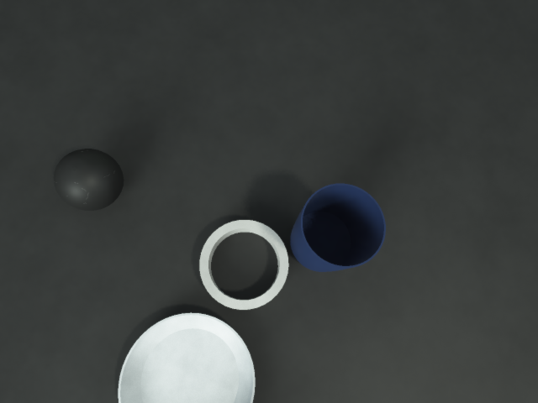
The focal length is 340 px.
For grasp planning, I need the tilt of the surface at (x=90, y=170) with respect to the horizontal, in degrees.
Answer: 24 degrees
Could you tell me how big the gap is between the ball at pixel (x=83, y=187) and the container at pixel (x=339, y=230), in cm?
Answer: 19.2 centimetres
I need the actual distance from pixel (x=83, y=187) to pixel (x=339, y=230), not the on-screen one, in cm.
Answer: 27.6 centimetres
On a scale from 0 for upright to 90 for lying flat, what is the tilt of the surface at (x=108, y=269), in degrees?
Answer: 90 degrees
